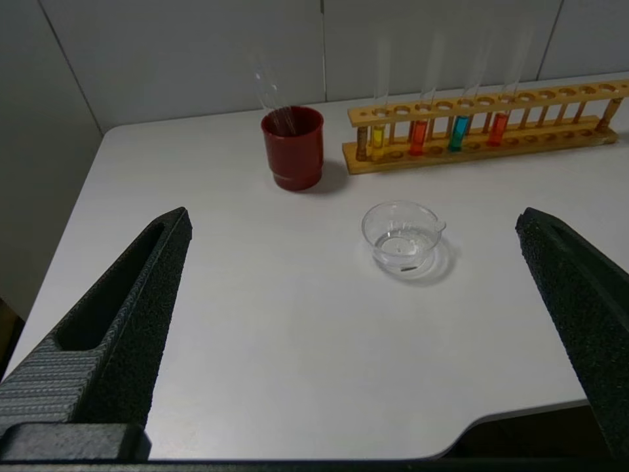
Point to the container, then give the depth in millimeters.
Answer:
(403,238), 504 millimeters

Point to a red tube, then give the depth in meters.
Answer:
[417,137], 0.584 meters

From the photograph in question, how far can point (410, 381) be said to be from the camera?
386 mm

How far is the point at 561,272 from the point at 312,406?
0.32m

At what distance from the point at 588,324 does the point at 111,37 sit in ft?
2.46

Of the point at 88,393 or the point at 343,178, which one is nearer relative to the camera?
the point at 88,393

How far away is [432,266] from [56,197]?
0.78 m

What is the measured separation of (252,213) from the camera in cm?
55.8

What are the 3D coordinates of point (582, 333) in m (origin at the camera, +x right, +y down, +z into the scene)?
(0.058, 0.021, 0.090)

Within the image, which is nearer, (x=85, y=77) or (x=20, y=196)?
(x=85, y=77)

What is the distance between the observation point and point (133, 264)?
97 mm

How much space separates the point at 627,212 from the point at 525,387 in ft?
0.97

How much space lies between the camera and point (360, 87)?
746mm

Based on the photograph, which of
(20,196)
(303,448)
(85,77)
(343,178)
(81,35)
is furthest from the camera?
(20,196)

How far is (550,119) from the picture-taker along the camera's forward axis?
2.091 ft

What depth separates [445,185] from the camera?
568mm

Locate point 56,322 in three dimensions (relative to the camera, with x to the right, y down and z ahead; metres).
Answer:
(-0.280, 0.093, 0.460)

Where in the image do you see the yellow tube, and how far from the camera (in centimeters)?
(377, 137), 58.1 centimeters

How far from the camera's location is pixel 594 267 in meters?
0.09

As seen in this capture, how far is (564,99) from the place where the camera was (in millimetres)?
547
